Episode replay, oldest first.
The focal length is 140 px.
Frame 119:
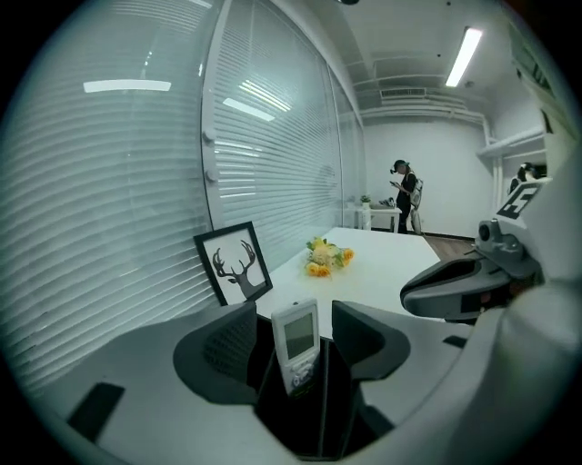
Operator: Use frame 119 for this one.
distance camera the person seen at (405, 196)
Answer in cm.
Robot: about 163.0 cm
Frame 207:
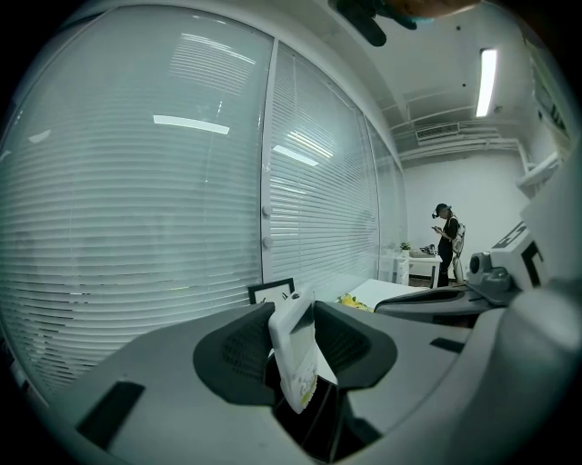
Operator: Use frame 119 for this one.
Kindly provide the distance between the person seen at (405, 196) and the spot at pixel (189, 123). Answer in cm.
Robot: about 236.6 cm
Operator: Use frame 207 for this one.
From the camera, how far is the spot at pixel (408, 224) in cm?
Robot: about 233.8 cm
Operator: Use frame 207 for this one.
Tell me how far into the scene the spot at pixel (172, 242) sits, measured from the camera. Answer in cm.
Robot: about 27.4 cm
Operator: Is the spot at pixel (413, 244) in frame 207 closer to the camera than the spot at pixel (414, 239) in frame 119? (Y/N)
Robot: N
